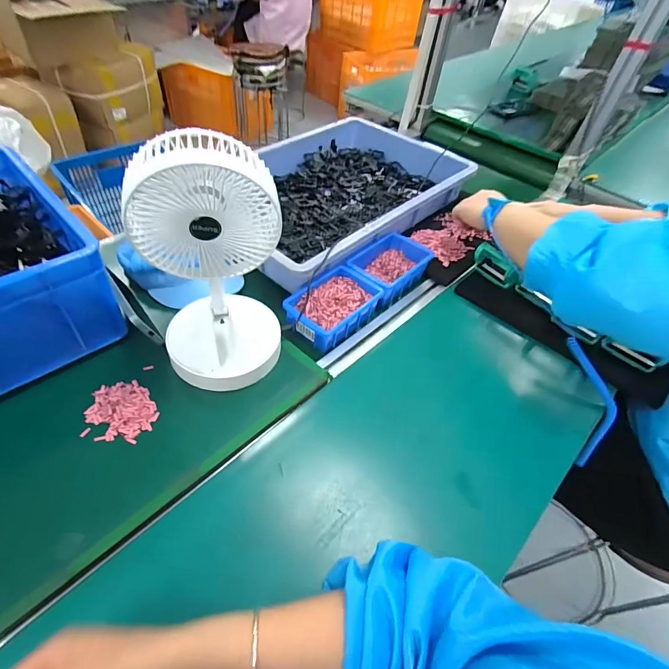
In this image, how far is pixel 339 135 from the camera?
41.34 inches

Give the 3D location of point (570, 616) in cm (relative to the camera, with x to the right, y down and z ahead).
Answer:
(61.7, 74.6, 100.0)

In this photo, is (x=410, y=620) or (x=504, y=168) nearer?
(x=410, y=620)

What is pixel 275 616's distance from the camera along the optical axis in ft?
0.960

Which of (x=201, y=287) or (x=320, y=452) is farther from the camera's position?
(x=201, y=287)

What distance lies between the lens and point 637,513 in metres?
0.652

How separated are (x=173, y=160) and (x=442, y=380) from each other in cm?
45.7

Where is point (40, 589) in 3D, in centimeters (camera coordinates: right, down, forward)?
(-28.3, 24.6, 32.9)

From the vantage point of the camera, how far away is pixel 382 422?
1.752 ft

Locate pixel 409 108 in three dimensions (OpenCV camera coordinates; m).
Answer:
(0.217, -0.670, 1.236)

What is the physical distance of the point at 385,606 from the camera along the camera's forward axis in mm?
292

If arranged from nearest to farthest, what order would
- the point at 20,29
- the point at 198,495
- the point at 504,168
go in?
the point at 198,495 → the point at 504,168 → the point at 20,29

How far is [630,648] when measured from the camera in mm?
234

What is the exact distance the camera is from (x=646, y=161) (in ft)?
6.536

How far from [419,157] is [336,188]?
11.60 inches

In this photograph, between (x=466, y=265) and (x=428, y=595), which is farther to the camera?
(x=466, y=265)

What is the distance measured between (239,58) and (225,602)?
9.215ft

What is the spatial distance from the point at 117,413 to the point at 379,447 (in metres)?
0.339

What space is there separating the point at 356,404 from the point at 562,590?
937 millimetres

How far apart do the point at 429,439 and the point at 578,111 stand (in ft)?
3.301

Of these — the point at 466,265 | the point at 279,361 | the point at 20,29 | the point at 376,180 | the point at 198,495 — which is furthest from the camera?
the point at 20,29

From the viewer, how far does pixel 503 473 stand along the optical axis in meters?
0.498

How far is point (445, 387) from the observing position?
1.933ft
